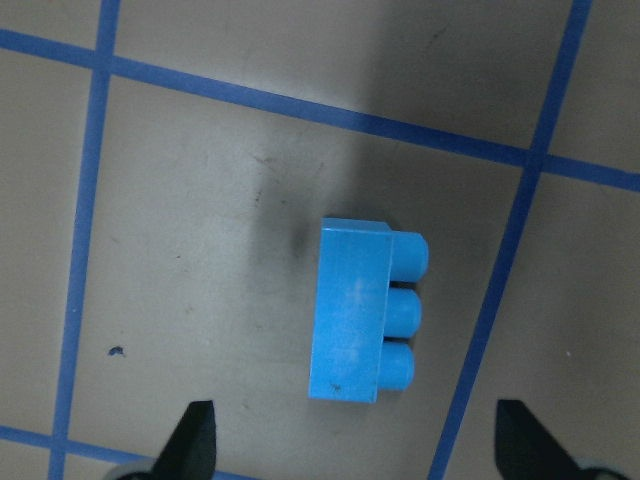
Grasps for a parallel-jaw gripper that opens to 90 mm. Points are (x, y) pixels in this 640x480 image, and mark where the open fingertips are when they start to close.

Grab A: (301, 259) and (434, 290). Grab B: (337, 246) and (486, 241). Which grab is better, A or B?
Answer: A

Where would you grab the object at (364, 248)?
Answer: [[296, 297], [434, 308]]

